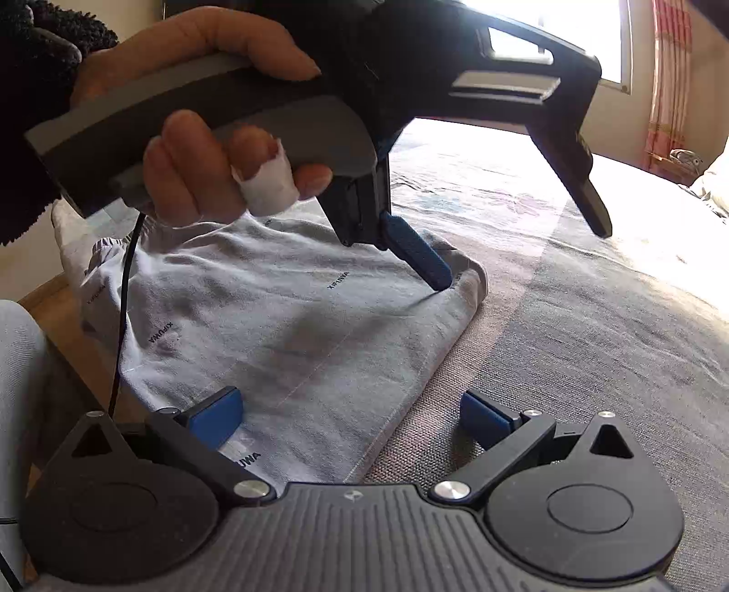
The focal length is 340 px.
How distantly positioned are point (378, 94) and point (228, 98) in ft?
0.170

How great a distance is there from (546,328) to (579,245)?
16.7cm

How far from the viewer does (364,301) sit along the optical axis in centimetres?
20.3

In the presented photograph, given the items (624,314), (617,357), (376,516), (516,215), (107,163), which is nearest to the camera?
(376,516)

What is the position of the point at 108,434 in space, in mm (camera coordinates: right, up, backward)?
(-62, -31, -66)

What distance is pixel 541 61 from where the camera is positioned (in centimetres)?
7.5

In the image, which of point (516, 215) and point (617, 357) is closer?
point (617, 357)

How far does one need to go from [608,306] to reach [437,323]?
152mm

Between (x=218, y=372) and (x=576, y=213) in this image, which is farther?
(x=576, y=213)

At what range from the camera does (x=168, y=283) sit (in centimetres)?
22.4

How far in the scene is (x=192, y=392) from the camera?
0.157 meters

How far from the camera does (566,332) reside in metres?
0.187

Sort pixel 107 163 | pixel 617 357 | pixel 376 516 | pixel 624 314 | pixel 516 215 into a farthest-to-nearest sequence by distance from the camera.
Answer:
pixel 516 215 → pixel 624 314 → pixel 617 357 → pixel 107 163 → pixel 376 516

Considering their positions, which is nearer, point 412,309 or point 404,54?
point 404,54

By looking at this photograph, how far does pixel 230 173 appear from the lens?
9.8cm

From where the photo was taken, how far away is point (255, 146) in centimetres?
9.2

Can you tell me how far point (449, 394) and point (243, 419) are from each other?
99mm

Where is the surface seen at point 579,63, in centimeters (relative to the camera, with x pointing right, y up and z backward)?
(7.2, 8.0, -6.7)

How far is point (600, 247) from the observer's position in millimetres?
286

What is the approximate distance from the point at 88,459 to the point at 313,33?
141 mm

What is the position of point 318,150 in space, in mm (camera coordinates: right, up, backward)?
(-12, 56, -108)

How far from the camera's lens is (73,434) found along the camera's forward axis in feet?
0.204

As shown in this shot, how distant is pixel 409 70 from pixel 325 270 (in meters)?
0.154
